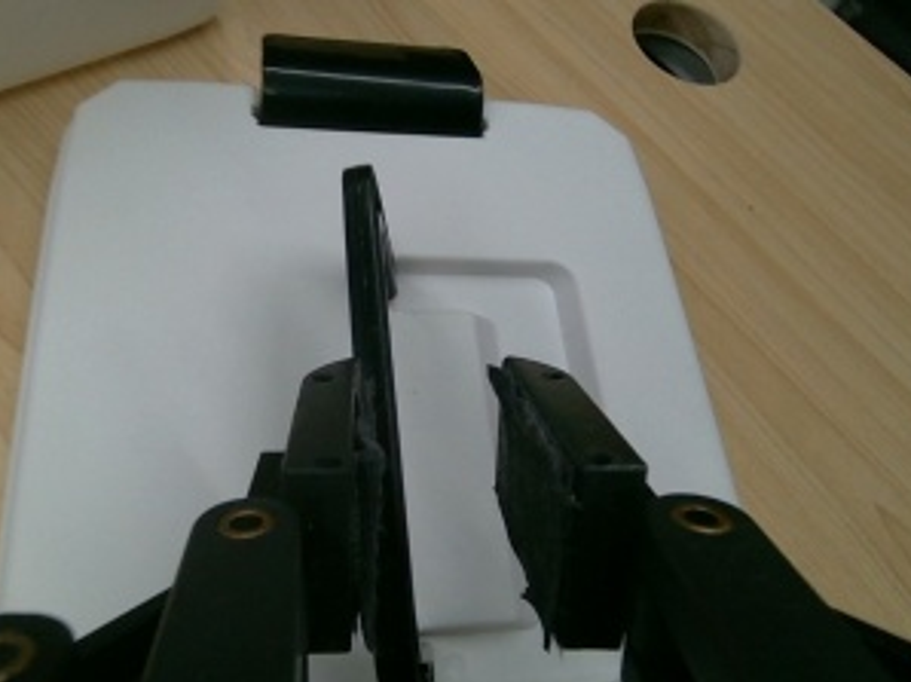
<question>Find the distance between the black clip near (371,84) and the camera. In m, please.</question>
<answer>About 0.198 m</answer>
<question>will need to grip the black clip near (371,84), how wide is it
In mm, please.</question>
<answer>About 28 mm</answer>
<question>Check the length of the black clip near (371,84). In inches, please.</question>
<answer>About 2.6 in</answer>
